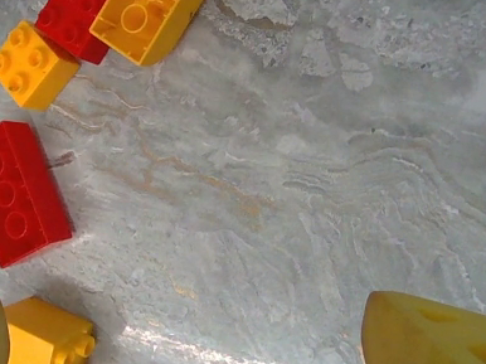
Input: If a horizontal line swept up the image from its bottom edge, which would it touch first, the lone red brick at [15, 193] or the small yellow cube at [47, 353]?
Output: the small yellow cube
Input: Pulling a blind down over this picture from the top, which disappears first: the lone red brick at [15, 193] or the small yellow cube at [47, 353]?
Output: the lone red brick
